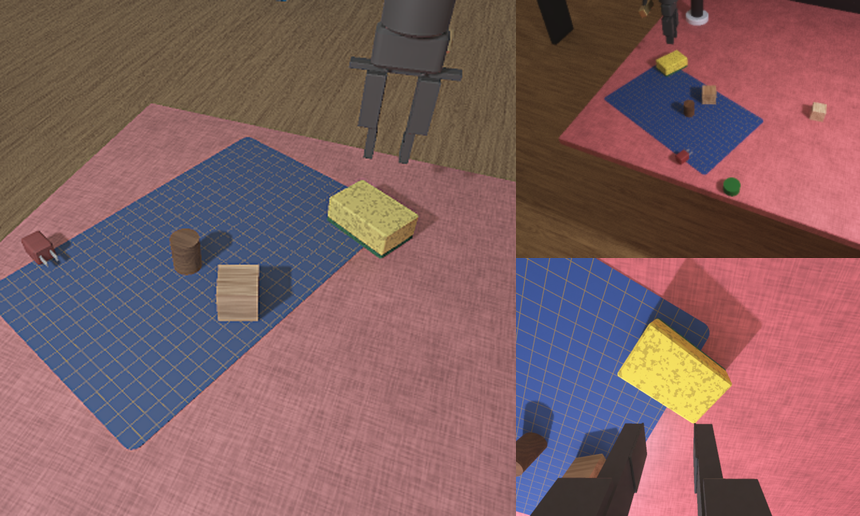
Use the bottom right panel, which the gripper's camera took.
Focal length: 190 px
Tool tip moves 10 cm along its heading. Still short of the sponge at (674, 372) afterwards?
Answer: no
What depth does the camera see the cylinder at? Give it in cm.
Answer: 22.8
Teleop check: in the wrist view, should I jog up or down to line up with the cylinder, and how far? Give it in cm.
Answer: down 9.4
